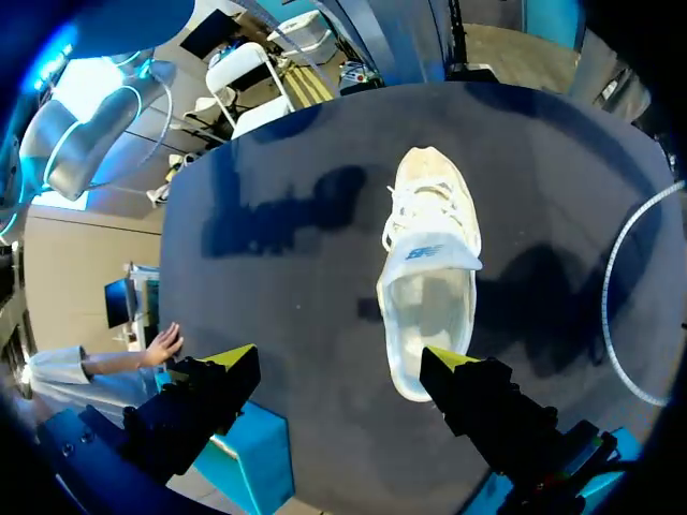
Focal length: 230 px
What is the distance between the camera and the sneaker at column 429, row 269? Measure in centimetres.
About 13.2 cm.
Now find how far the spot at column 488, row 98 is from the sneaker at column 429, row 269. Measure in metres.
About 0.355 m.
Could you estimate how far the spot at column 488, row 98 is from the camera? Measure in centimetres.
About 24.1 cm.
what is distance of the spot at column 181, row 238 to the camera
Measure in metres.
About 0.571 m.
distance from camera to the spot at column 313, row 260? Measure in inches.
About 14.1 in.
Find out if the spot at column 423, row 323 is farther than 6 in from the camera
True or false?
True.
